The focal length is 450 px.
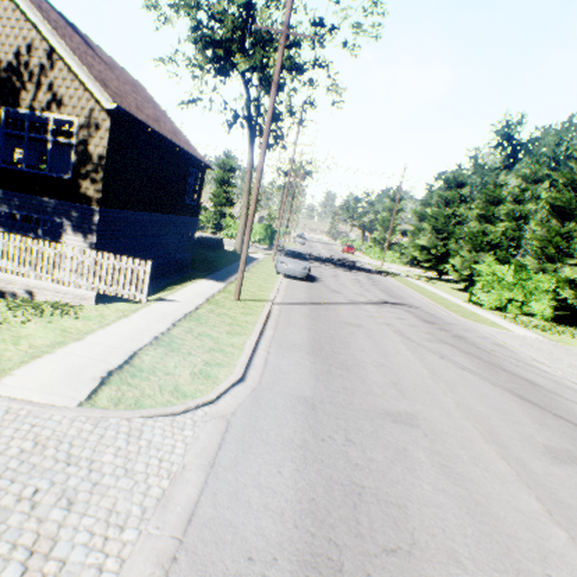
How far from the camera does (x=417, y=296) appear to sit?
30772 mm

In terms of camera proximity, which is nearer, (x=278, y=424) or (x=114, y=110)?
(x=278, y=424)

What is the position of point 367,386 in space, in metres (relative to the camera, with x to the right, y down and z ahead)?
(1.60, 2.09, 9.76)

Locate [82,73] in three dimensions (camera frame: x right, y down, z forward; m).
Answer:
(-6.79, -7.09, 13.99)

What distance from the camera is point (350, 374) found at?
10.4 m

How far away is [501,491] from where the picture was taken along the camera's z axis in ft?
21.3

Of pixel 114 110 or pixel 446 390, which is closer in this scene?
pixel 446 390

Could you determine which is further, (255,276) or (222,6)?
(222,6)

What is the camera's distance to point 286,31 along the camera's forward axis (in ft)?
47.8

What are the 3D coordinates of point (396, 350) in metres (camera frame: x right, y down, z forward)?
(3.07, 1.84, 13.67)

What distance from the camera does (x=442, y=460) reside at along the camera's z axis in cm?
703

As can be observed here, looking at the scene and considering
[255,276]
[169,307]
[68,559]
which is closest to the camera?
[68,559]

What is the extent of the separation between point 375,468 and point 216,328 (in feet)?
20.4

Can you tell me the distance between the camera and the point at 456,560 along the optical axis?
4.77 m

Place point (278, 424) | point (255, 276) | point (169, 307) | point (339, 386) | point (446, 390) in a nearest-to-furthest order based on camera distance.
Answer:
1. point (278, 424)
2. point (339, 386)
3. point (446, 390)
4. point (169, 307)
5. point (255, 276)

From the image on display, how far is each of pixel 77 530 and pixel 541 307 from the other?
31672mm

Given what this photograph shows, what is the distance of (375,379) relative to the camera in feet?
34.0

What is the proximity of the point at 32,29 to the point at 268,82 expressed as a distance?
2204cm

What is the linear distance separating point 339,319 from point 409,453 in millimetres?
9828

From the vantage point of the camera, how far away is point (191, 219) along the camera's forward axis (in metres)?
28.2

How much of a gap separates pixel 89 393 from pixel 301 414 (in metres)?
3.41

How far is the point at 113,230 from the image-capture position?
16.5m

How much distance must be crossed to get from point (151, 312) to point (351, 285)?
19.6 meters
